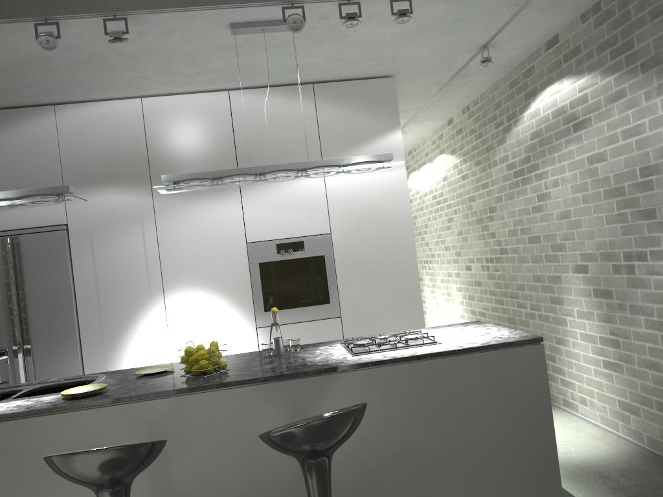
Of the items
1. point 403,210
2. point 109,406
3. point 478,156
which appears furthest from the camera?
point 478,156

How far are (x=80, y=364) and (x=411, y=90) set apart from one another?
12.3ft

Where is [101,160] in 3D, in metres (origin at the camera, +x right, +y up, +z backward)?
(-1.83, 0.70, -4.58)

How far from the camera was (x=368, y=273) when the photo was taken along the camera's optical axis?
15.7ft

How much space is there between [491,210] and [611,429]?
2.46 metres

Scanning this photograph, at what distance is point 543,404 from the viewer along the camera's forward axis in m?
2.96

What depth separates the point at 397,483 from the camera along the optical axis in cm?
286

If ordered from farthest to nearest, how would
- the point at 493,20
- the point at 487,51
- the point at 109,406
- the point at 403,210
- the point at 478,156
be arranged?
the point at 478,156
the point at 403,210
the point at 487,51
the point at 493,20
the point at 109,406

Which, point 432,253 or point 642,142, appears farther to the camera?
point 432,253

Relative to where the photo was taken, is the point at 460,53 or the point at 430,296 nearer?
the point at 460,53

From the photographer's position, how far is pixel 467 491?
290 centimetres

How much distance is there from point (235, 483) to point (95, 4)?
8.66 feet

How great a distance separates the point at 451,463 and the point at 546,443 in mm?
509

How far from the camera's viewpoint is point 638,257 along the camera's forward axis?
370cm

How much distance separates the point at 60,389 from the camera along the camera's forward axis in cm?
335

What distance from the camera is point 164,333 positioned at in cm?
459

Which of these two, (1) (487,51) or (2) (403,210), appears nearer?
(1) (487,51)

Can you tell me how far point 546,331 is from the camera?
16.6ft

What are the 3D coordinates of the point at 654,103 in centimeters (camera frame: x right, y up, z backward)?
(190, 85, -339)

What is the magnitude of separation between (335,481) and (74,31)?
2884 millimetres

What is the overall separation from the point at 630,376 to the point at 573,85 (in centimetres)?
211

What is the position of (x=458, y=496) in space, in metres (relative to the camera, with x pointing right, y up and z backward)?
(0.64, -1.25, -2.89)

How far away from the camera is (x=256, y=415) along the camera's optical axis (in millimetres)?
2787
